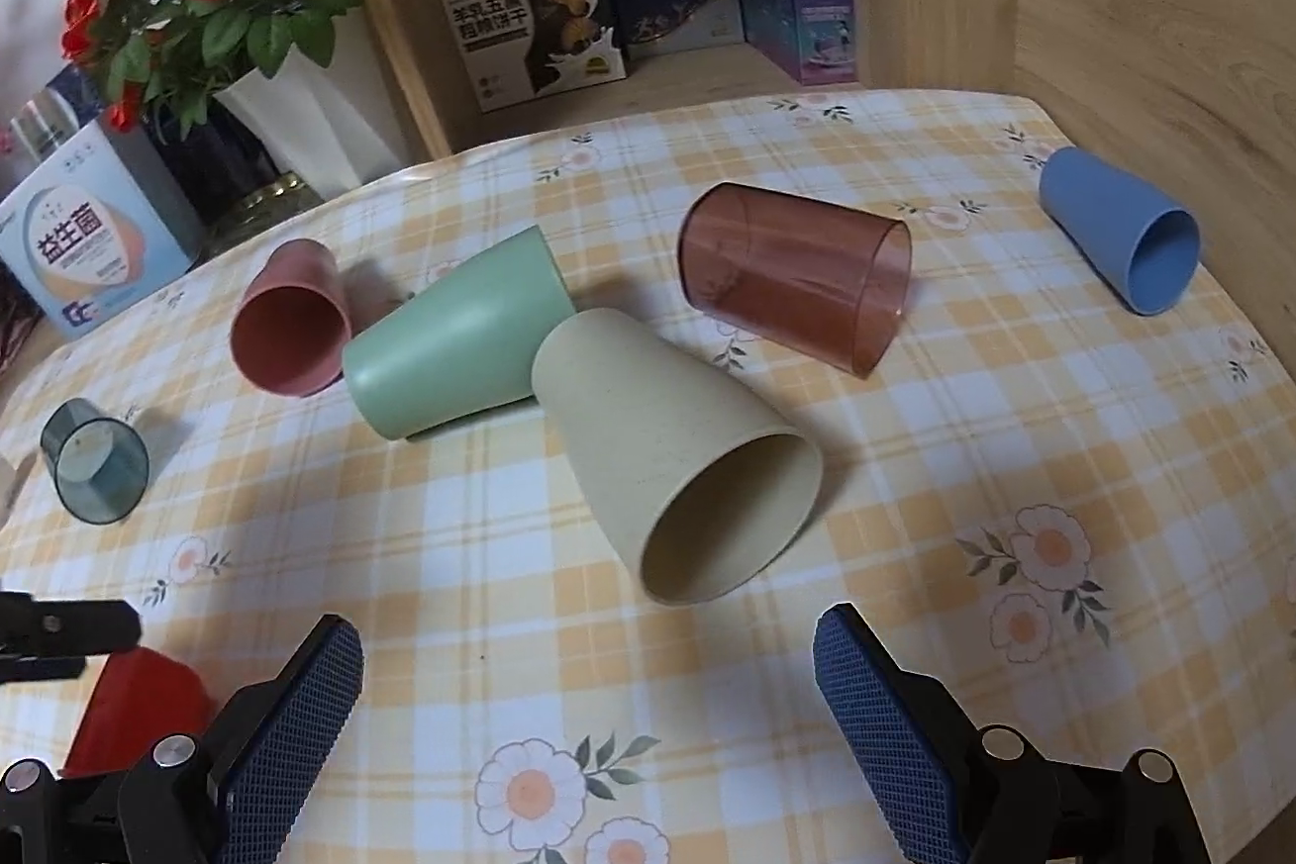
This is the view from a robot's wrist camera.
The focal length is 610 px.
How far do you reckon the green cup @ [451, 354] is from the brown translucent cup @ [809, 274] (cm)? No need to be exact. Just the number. 15
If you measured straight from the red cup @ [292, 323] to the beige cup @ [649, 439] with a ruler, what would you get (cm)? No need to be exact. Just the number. 27
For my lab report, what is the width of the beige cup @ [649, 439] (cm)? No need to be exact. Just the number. 6
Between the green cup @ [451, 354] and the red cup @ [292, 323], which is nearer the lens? green cup
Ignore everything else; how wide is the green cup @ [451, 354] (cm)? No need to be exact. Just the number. 6
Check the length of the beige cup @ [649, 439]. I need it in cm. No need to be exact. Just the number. 12
